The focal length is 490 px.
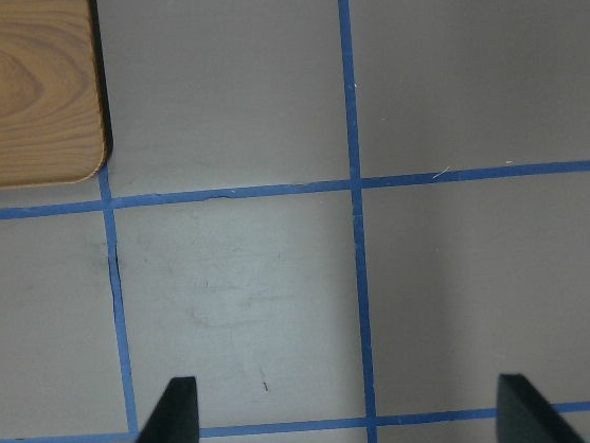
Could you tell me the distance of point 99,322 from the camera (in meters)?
0.496

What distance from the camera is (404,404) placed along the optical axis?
49.4 cm

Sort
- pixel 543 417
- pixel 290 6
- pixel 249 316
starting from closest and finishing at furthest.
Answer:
pixel 543 417 < pixel 290 6 < pixel 249 316

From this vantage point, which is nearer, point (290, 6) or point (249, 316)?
point (290, 6)

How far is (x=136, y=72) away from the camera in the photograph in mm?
463

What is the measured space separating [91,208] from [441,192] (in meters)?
0.338

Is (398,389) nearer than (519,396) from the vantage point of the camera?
No

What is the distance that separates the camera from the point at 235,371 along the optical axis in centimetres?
49.6

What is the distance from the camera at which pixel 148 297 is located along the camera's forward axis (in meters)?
0.490

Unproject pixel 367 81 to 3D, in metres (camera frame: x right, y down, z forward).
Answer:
(0.068, -0.132, 0.455)

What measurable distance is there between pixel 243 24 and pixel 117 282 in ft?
0.908

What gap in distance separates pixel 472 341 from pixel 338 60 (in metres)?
0.302

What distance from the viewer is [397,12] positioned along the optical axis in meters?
0.446

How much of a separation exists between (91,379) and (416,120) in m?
0.412

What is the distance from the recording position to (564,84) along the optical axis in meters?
0.447

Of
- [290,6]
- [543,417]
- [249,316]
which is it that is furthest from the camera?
[249,316]

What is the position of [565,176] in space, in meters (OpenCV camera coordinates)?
(0.257, -0.043, 0.458)

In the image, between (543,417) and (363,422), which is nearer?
(543,417)

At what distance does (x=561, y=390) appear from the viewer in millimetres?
485

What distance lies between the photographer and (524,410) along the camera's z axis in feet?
0.416

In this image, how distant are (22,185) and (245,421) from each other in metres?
0.318

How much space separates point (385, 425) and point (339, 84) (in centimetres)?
34.1

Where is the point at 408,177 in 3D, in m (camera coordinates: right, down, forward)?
(0.108, -0.042, 0.465)
